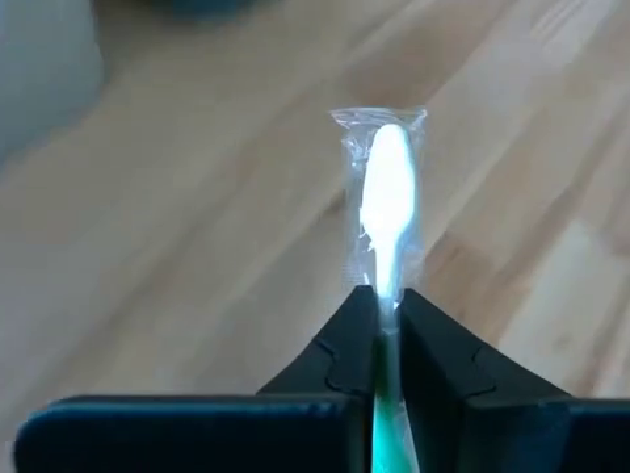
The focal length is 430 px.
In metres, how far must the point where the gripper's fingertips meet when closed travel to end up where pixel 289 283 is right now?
0.056

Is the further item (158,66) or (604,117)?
(604,117)

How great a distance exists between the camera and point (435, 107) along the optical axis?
0.654 feet

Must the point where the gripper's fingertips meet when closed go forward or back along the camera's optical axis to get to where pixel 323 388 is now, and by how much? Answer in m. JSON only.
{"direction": "back", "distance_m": 0.048}

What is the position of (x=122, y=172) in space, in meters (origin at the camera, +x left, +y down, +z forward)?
(0.071, -0.023, 0.162)

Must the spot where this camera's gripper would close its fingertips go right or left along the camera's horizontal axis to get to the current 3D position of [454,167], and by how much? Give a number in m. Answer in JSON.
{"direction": "right", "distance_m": 0.046}

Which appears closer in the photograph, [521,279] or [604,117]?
[521,279]

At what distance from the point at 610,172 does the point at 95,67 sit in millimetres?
237

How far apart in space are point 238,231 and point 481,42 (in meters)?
0.166

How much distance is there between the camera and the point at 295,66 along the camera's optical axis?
19.3cm

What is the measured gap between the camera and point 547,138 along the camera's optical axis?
0.205 meters

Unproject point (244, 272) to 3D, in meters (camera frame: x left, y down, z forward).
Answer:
(0.025, 0.013, 0.156)

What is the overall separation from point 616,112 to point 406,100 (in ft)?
0.408

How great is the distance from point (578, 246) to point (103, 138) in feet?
0.673

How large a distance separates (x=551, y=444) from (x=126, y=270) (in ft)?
0.467

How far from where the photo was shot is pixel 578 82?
0.223 metres

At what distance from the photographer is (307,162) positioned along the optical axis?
0.177 metres

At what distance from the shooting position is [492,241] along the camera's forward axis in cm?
17.9

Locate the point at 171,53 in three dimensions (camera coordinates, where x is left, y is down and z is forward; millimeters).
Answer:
(60, -77, 184)

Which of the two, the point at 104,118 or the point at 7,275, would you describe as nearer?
the point at 7,275

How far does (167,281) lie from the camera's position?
151 mm

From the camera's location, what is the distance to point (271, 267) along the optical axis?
0.521 ft

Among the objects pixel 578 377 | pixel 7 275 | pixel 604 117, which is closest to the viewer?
pixel 7 275

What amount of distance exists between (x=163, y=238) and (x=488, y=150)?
148 mm

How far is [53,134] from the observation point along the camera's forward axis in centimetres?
16.2

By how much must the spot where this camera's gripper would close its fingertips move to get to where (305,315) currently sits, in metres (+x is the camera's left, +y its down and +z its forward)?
(0.021, 0.009, 0.046)

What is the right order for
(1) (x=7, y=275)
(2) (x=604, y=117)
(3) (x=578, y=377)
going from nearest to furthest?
(1) (x=7, y=275), (3) (x=578, y=377), (2) (x=604, y=117)
